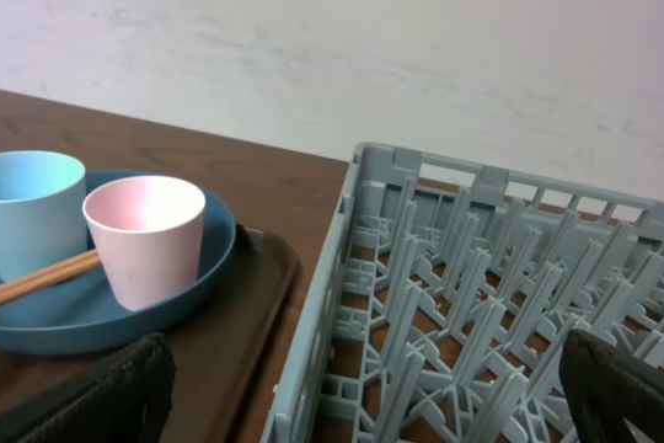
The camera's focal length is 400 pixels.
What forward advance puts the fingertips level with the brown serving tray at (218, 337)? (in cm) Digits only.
15.8
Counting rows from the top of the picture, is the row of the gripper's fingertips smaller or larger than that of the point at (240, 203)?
larger
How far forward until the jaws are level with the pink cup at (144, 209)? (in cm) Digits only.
20.8
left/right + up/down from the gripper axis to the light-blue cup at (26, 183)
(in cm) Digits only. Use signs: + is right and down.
-25.2, 2.8
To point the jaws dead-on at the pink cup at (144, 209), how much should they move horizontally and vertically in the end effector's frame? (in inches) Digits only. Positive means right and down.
-6.5, 1.9
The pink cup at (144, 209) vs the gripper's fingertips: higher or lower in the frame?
higher
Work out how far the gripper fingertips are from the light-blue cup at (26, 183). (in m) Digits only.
0.329
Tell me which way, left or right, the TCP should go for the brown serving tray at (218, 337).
left
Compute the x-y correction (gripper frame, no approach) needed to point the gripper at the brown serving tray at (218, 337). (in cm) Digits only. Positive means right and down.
-10.4, 12.9
